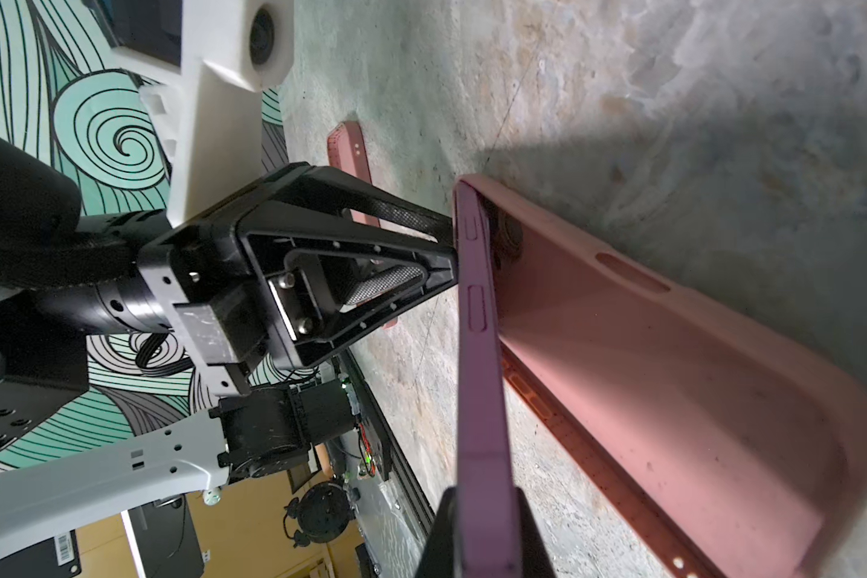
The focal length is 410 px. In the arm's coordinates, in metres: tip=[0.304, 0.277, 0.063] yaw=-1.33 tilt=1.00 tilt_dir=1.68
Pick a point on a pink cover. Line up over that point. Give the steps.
Pink cover: at (722, 432)
Spot straight below the gripper: (633, 418)
Gap right in the picture ≈ 0.025 m
Gap up in the picture ≈ 0.013 m (measured in the arm's xy plane; from this camera angle, the point appears below the landing spot)
Picture right, in the arm's axes = (cos(yaw), sin(yaw)) = (cos(-1.33), sin(-1.33)) = (0.238, -0.971)
Picture up, in the arm's axes = (-sin(yaw), cos(yaw)) = (0.971, 0.238)
Move = gap right × picture right + gap up × picture up = 0.025 × (0.238, -0.971) + 0.013 × (0.971, 0.238) = (0.019, -0.021) m
New position = tip + move = (0.304, 0.277) + (0.019, -0.021) = (0.323, 0.256) m
Length of the move = √(0.019² + (-0.021)²) = 0.028 m
Lined up already (within 0.02 m)? 0.028 ≥ 0.02, so no
